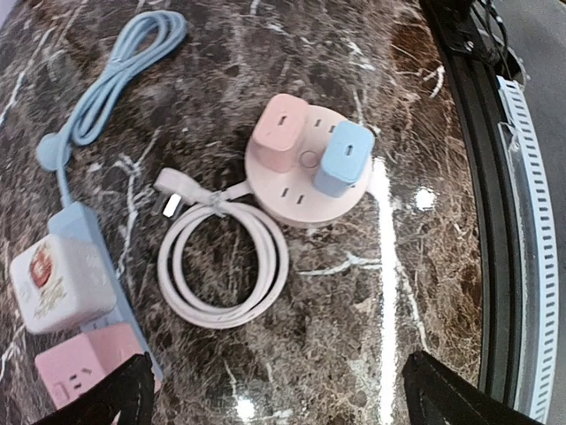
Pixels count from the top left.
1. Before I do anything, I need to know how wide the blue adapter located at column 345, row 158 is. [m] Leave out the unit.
0.028
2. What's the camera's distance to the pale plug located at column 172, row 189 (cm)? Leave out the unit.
22.2
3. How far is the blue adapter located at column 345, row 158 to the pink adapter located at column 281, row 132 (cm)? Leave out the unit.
4.5
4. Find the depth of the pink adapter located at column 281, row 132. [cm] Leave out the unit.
19.4
